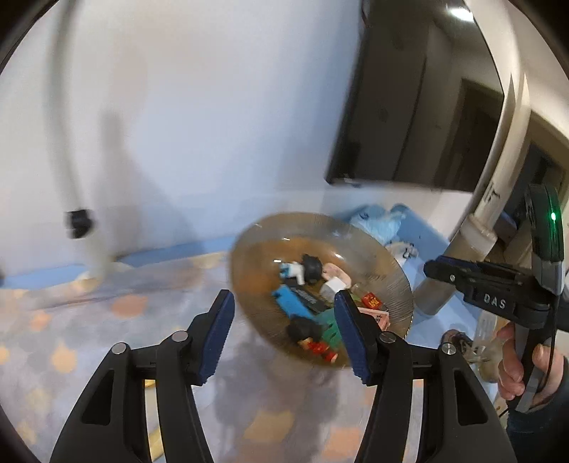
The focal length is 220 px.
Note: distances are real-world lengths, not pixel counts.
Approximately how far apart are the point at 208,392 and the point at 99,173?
12.57 inches

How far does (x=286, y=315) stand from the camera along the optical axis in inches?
11.59

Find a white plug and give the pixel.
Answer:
[334,285]

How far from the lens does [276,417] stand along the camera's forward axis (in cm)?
18.4

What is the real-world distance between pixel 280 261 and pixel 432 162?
41.0 cm

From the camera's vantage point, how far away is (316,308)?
0.298 m

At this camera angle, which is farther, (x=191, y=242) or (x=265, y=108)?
(x=191, y=242)

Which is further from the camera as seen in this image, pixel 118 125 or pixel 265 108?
pixel 265 108

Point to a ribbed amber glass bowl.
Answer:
(249, 256)

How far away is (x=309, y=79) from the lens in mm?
275

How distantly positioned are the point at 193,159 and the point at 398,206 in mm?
514

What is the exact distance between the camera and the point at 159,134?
237 millimetres

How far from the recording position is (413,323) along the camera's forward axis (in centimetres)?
31.9

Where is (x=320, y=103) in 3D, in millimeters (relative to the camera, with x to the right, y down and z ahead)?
(64, -225, 311)

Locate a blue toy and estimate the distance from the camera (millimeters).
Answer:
[290, 303], 295 millimeters

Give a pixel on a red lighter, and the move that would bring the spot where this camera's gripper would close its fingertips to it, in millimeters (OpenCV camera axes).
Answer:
[372,301], offset (139, 62, 176)

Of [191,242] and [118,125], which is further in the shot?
[191,242]

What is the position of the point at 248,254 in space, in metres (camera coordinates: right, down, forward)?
(-0.048, 0.022, 0.311)

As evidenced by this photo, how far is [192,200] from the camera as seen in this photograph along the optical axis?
32.7cm

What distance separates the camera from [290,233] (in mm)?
372

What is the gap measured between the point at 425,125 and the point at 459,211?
1.242 meters
